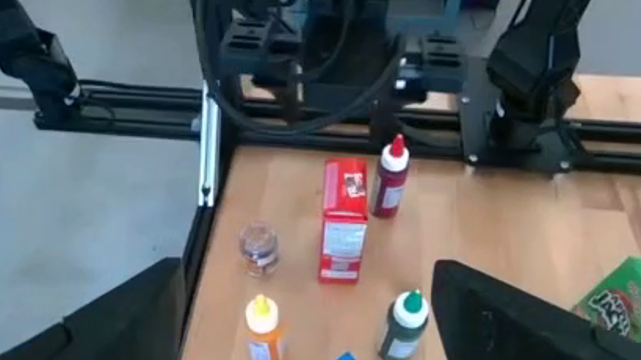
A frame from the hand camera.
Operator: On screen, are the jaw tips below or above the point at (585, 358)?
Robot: above
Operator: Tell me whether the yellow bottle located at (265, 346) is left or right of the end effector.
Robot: left
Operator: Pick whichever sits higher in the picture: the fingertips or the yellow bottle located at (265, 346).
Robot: the fingertips
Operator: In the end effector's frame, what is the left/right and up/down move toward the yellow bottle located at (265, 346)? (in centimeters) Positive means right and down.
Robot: [-1.1, 22.8]
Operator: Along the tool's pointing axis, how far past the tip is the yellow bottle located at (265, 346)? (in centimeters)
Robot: 27.9
